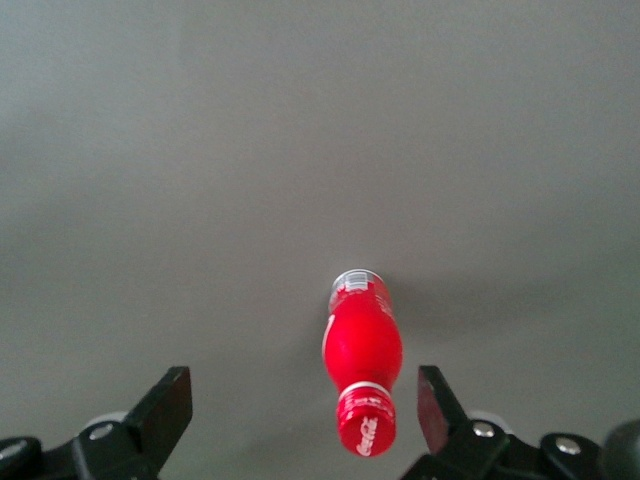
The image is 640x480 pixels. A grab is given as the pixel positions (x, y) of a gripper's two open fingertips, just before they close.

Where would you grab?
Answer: [[314, 385], [409, 375]]

